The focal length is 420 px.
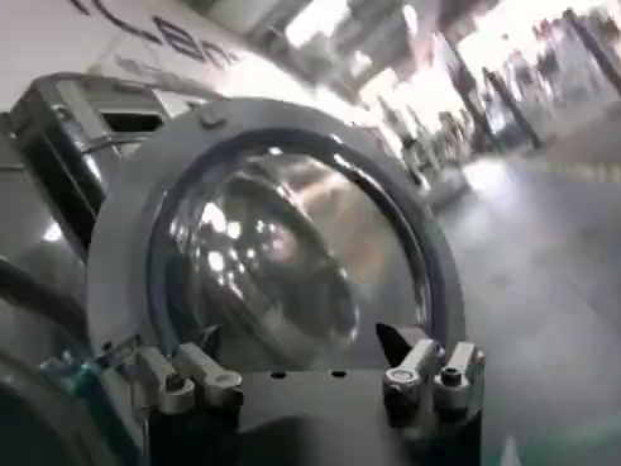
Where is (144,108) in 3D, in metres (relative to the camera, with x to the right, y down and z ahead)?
(-0.298, -0.223, 0.732)

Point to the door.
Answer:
[125,241]

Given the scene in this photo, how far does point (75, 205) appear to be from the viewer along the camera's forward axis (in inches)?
22.48

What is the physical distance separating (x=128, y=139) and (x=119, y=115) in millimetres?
58

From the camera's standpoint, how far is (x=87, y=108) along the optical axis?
2.047 ft

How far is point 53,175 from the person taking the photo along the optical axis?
0.58m

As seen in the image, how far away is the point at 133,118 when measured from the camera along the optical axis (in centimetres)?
68.9

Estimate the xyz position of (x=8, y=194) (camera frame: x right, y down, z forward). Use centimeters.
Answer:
(-31.6, -4.0, 41.5)

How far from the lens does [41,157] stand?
0.58 metres

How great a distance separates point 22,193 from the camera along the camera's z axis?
430 mm

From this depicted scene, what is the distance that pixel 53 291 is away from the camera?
1.306ft

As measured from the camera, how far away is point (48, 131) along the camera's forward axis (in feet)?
1.91
